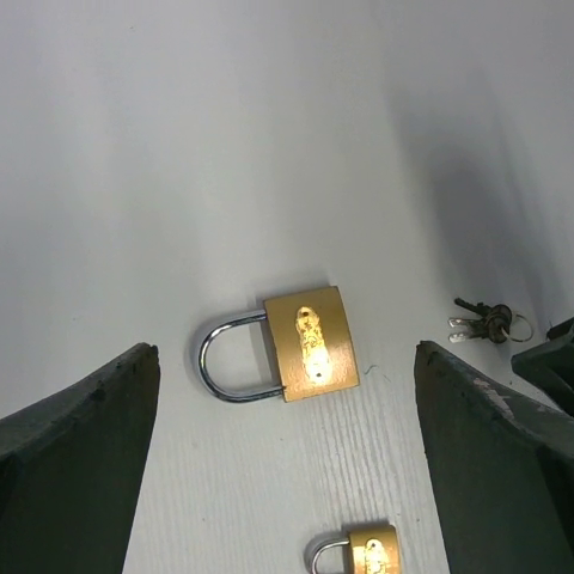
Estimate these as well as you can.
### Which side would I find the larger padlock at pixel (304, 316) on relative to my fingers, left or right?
right

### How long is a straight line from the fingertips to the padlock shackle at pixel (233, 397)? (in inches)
approx. 7.5 in

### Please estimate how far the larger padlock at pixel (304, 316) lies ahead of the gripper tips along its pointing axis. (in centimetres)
approx. 11.6 cm

